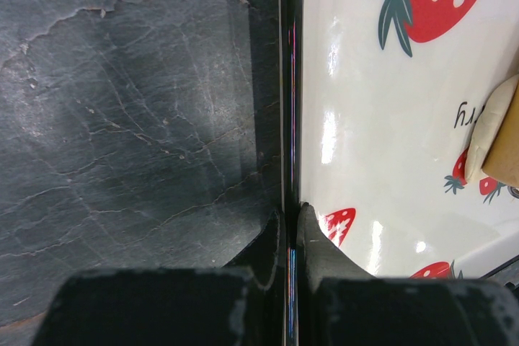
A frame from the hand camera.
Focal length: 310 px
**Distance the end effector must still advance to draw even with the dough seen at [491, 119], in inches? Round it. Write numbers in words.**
three inches

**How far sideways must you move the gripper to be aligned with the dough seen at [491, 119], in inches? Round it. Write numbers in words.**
right five inches

